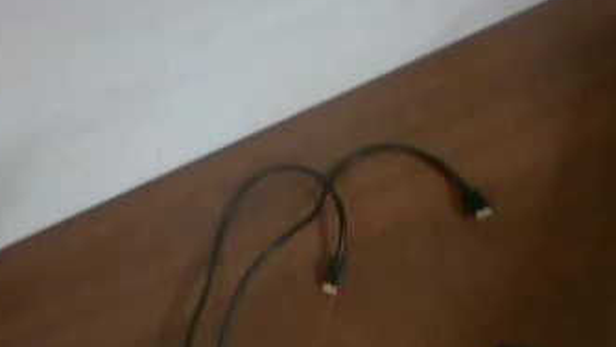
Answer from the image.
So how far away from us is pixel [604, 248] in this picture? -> 52.5 centimeters
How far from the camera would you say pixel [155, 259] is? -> 57.3 centimeters
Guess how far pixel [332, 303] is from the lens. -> 53.3 centimeters
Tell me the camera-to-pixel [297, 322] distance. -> 52.9 centimeters
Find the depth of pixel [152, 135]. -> 55.3 centimeters
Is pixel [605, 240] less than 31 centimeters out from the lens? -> no
